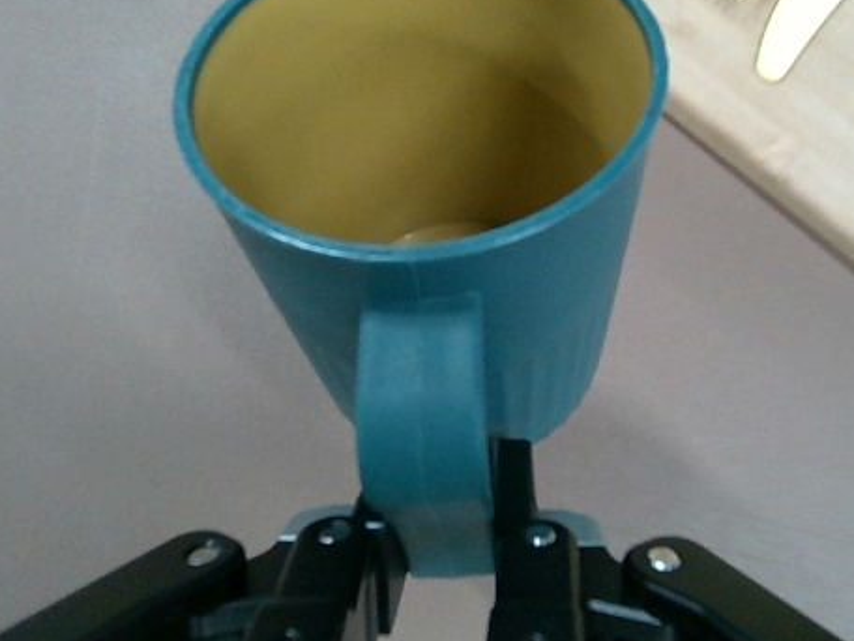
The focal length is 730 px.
<question>Sorting items by how far they are from the camera, farthest first, does the handle located at (x=422, y=415) come after the cup located at (x=418, y=132)?</question>
<answer>yes</answer>
<question>If you cropped rows off the top of the photo one at a time, which of the handle located at (x=422, y=415) or the cup located at (x=418, y=132) would disappear first?</question>
<answer>the cup</answer>
<question>If the camera fired its flash, would the cup located at (x=418, y=132) catch less of that light than the handle located at (x=422, y=415)?</question>
<answer>yes</answer>
<question>If the photo is revealed on screen with a downward wipe, which of the cup located at (x=418, y=132) or the handle located at (x=422, y=415) shows up first?</question>
<answer>the cup</answer>
